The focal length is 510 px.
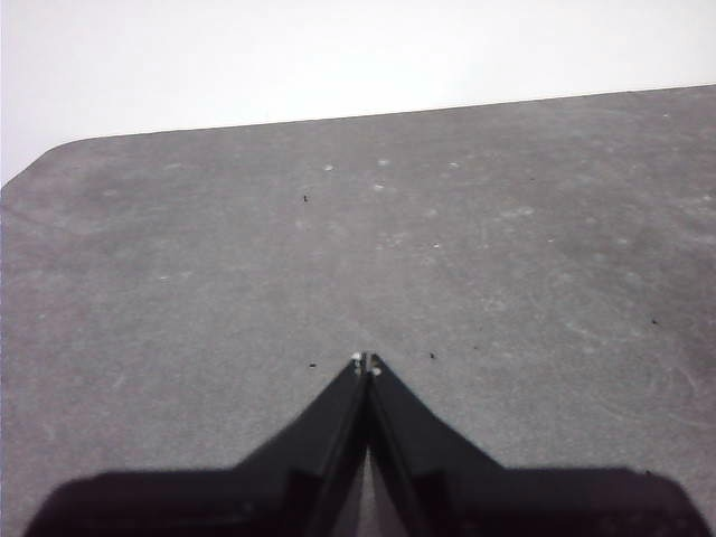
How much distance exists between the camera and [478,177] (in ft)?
1.78

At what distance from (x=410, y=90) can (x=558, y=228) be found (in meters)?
0.39

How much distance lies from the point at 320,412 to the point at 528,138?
609 mm

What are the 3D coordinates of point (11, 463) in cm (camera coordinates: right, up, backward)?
(-18.2, -10.0, -26.1)

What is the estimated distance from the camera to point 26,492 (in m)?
0.25

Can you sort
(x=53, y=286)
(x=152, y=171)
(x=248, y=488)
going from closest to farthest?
(x=248, y=488)
(x=53, y=286)
(x=152, y=171)

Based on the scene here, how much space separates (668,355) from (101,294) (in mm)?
390

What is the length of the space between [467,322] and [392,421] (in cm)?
25.1

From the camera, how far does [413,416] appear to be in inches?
3.77

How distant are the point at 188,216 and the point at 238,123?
0.29 metres

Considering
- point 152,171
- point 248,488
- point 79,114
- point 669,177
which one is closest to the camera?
point 248,488

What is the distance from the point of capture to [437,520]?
0.06 meters

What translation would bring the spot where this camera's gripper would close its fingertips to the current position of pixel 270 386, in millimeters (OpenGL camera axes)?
(-56, -42, -165)

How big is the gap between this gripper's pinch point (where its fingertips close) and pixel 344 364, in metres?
0.18

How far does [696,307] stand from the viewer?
0.34 metres

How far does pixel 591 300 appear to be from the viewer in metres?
0.35

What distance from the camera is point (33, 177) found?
0.61 m

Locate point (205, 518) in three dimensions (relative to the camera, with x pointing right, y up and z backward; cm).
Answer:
(-1.6, -2.5, -5.2)

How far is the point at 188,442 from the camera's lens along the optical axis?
0.27m

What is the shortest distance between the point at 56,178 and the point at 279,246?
1.128 feet

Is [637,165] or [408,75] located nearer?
[637,165]

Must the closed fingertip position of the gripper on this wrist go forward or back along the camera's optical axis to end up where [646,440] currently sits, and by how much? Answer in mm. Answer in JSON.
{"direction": "forward", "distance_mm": 121}

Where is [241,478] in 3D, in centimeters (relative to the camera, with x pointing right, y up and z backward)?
(-1.4, -2.3, -5.6)

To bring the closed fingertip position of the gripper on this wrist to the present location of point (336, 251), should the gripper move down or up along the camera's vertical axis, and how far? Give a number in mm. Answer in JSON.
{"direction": "up", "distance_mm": 42}

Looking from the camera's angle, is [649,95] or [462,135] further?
[649,95]

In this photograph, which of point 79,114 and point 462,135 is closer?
point 462,135

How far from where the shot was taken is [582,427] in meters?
0.26
